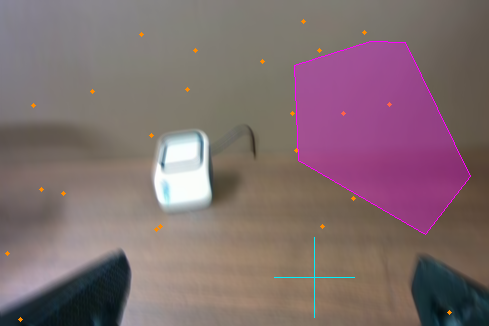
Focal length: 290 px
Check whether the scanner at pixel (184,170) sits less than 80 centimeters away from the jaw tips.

Yes

